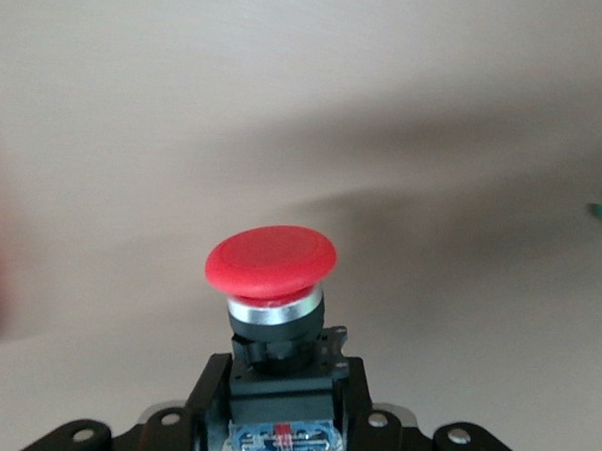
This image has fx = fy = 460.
<question>Hey, which is nearer the camera, the surface at x=98, y=107 or the surface at x=406, y=411?</question>
<answer>The surface at x=98, y=107</answer>
<question>Which has the larger depth value, the surface at x=299, y=261 or the surface at x=134, y=303?</question>
<answer>The surface at x=134, y=303</answer>
<question>If you stretched a string from the surface at x=326, y=337 straight to the surface at x=128, y=215, how long would it be?</question>
<answer>Roughly 5.9in</answer>
<question>Can you tell how far the surface at x=128, y=215 is from the camera?</question>
<answer>Roughly 10.1in</answer>
<question>In this picture, how far from the camera is the surface at x=326, y=337?</question>
<answer>Roughly 6.2in</answer>
